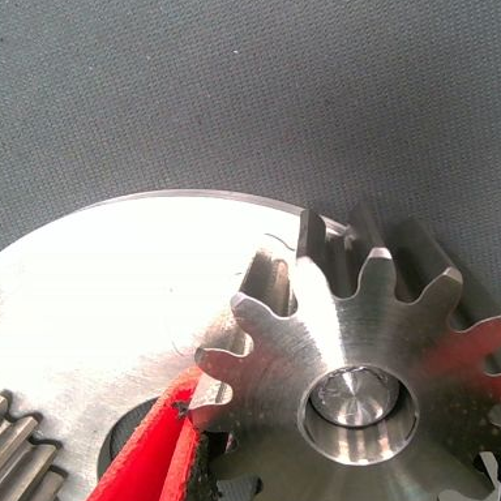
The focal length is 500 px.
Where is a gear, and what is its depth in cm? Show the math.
Position in the image: (354, 399)
Opposite edges: (247, 274), (449, 488)
Size in pixels = sqrt((449 - 247)**2 + (488 - 274)**2) = 294 px
Real size ~ 4.4 cm
Distance = focal length * real size / size in pixels = 500 * 4.4 / 294 = 7.5 cm
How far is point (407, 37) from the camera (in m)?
0.10
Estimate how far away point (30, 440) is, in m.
0.12
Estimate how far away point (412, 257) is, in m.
0.08
